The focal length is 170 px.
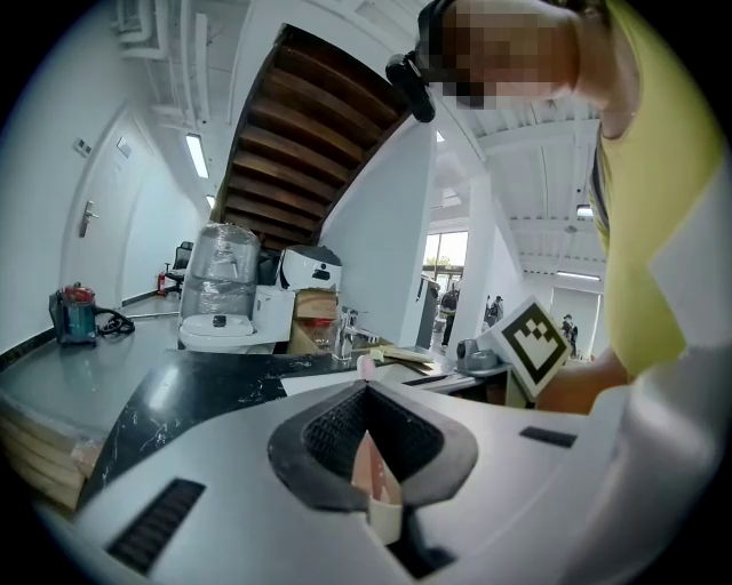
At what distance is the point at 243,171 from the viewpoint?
4.488 feet

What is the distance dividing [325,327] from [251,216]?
5.908ft

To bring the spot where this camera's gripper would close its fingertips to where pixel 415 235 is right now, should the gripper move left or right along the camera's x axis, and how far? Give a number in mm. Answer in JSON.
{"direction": "right", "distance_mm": 346}

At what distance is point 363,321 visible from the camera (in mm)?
1457

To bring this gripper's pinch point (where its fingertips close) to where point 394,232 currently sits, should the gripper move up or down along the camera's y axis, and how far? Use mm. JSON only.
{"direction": "up", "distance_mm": 543}

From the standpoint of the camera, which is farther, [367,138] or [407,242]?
[367,138]

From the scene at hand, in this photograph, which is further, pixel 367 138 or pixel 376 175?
pixel 376 175

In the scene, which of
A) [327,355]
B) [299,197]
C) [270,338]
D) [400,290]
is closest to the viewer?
[327,355]

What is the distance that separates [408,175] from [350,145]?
71.7 centimetres

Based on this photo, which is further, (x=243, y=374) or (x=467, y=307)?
(x=467, y=307)

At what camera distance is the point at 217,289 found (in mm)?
1056

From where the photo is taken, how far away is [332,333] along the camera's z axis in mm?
1268

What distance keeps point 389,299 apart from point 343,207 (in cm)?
145.7

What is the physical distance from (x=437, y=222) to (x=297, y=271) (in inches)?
251.83

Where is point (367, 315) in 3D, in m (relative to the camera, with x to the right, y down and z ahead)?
(0.021, 0.183, 1.425)

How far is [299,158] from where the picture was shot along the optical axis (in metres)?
1.362

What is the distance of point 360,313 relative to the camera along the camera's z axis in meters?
1.500

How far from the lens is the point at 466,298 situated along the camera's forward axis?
5.224ft

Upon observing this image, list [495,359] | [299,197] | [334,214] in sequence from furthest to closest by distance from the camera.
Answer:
[334,214]
[299,197]
[495,359]

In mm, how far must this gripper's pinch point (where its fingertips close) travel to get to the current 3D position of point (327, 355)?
480

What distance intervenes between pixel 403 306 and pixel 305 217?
1.810 meters

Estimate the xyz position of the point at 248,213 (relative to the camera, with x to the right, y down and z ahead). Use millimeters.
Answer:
(-1421, -992, 1765)

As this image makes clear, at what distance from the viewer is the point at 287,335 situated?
43.33 inches

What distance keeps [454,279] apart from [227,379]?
277.50 inches

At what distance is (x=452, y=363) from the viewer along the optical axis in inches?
26.62

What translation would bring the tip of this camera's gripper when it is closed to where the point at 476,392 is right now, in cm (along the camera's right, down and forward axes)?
(9.0, 3.4, 1.5)

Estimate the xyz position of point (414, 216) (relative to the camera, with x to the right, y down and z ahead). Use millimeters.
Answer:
(360, -567, 1173)
